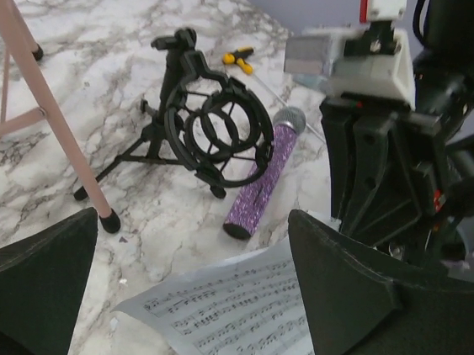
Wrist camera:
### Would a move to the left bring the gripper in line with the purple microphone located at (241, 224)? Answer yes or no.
No

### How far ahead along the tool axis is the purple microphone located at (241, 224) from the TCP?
Roughly 4.8 inches.

